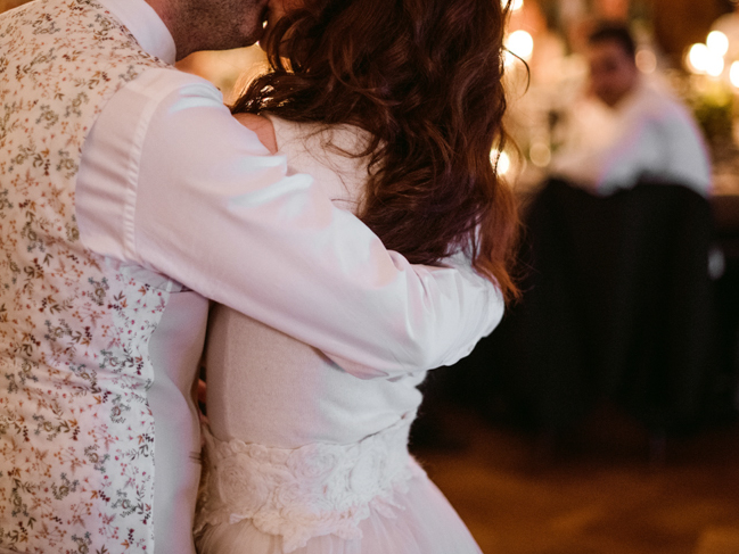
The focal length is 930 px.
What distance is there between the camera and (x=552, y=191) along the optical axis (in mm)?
3312

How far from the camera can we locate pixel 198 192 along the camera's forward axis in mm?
929

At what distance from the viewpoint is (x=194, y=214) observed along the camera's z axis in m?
0.94

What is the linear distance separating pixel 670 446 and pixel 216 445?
2.83 meters

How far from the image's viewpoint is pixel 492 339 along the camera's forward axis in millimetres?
3612

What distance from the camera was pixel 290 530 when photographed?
115cm

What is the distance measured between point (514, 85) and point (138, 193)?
2.08ft

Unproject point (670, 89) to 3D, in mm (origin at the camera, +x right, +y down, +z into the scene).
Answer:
(1794, -1122, 5504)

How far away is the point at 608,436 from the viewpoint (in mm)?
3769

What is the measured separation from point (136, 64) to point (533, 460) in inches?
110

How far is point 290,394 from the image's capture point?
1131 millimetres

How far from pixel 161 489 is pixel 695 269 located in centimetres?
258

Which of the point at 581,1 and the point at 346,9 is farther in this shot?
the point at 581,1

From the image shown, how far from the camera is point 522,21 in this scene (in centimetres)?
607

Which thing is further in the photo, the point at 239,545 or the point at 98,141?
the point at 239,545

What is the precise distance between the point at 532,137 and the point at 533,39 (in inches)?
90.5

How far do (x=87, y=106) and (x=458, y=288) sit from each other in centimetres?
48

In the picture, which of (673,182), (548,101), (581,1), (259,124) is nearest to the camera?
(259,124)

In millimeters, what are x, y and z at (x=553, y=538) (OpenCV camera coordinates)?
(560, 794, 2844)

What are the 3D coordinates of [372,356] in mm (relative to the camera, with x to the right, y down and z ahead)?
(4, 88, 1030)

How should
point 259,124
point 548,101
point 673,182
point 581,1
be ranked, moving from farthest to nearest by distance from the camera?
point 581,1 → point 548,101 → point 673,182 → point 259,124

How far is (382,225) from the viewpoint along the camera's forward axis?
3.74 feet

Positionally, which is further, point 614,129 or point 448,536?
point 614,129
